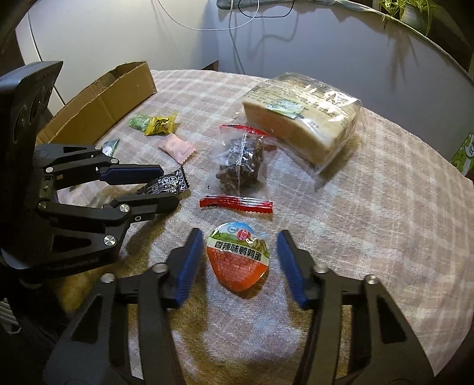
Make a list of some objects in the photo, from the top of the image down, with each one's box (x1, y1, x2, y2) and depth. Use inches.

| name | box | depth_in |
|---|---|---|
| packaged bread | [241, 72, 365, 171] | 5.6 |
| yellow candy | [144, 112, 177, 136] | 7.9 |
| clear snack packet | [200, 125, 273, 213] | 5.3 |
| pink candy packet | [154, 133, 196, 164] | 6.9 |
| orange snack packet | [207, 222, 270, 292] | 4.0 |

